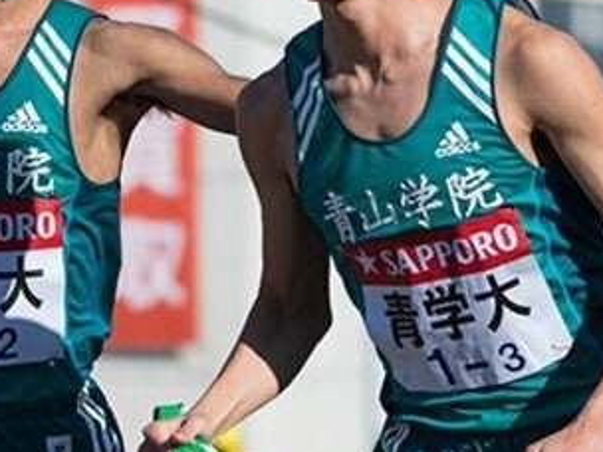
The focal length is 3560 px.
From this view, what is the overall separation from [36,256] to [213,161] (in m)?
45.7

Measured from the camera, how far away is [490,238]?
6412mm

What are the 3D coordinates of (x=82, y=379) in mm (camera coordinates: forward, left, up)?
(7313, 451, -316)

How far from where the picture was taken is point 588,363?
6.50 m

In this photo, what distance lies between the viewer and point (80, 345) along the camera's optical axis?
728cm

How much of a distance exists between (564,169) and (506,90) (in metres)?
0.20

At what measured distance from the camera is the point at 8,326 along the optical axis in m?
7.20

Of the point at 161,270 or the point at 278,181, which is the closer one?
the point at 278,181

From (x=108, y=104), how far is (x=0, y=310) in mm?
503

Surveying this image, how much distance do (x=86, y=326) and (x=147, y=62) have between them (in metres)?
0.56

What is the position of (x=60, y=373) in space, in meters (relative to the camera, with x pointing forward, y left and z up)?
(7.26, 0.49, -0.30)

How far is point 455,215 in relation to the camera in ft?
21.0

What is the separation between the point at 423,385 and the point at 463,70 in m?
0.59

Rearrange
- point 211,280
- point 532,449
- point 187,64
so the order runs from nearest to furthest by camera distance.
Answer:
point 532,449
point 187,64
point 211,280

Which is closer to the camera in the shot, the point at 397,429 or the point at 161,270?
the point at 397,429

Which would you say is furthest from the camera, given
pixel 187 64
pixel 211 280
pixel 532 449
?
pixel 211 280

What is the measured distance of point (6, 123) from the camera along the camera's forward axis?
722cm

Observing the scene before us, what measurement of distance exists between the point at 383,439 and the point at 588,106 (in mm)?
799

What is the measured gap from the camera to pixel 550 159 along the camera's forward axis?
6.47m

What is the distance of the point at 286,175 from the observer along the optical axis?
665 centimetres

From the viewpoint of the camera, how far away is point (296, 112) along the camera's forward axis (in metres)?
6.59

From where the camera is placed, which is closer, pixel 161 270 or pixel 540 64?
pixel 540 64

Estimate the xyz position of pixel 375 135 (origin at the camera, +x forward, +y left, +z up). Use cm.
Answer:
(643, -13, 16)
